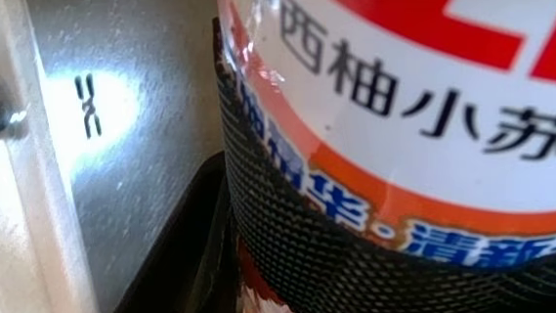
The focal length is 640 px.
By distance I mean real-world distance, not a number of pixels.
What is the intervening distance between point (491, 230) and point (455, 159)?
11mm

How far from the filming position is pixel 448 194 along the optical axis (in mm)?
60

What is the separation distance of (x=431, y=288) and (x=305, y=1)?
0.04m

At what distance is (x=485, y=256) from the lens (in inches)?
2.60

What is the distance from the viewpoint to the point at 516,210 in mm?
60

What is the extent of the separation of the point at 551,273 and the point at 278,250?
3.4cm

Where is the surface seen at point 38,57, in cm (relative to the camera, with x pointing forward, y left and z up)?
(48.6, 17.6, 7.3)

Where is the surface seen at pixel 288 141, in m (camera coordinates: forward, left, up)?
(0.066, -0.001, 0.002)

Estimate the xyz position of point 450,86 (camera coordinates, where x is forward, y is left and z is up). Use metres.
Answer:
(0.052, -0.014, 0.006)

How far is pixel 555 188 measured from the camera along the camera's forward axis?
0.187ft

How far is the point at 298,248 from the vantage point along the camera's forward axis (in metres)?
0.08

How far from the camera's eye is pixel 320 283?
0.08m

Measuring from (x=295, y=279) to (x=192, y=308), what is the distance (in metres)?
0.02

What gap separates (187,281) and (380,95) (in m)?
0.06

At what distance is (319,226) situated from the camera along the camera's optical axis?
0.07 metres

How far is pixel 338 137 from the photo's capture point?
0.06 metres

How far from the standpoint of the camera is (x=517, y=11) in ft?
0.15
